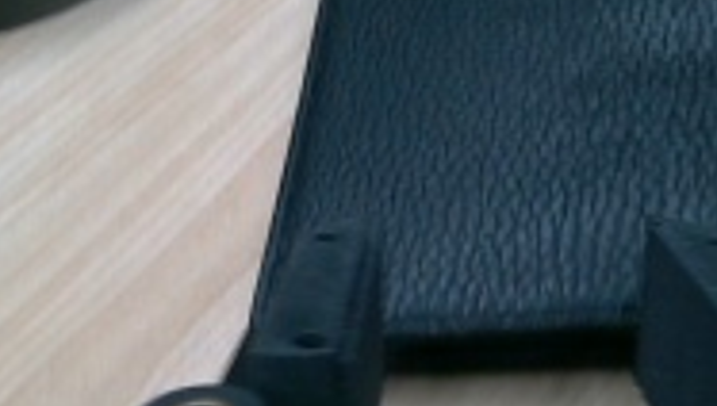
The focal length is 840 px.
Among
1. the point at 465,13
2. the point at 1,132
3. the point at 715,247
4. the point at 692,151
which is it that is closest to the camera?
the point at 715,247

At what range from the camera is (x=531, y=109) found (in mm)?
154

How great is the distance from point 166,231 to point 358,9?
0.06 meters

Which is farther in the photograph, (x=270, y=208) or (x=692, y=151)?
(x=270, y=208)

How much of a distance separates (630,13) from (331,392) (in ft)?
0.38

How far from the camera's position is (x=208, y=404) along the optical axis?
0.07 meters

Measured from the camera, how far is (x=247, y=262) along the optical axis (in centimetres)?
16.9

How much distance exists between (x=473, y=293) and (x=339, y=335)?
64 millimetres

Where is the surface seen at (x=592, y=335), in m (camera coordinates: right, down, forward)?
(0.037, 0.021, 0.128)

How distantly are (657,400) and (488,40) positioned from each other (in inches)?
3.76

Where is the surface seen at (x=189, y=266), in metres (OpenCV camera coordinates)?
(-0.034, 0.013, 0.173)

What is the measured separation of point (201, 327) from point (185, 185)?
0.04m

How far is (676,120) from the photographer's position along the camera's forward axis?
0.14 meters

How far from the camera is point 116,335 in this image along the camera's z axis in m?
0.17

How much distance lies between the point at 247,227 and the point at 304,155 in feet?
0.07

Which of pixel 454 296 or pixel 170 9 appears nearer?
pixel 454 296

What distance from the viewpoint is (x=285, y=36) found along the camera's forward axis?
0.684 feet

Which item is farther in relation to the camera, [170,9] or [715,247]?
[170,9]

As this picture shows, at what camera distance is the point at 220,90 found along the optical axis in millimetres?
203

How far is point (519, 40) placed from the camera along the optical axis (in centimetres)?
16.6

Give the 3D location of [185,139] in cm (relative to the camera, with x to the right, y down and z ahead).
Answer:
(-3.9, -1.4, 19.6)

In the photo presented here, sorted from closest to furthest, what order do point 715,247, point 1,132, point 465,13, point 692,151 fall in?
point 715,247, point 692,151, point 465,13, point 1,132

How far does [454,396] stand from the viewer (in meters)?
0.14
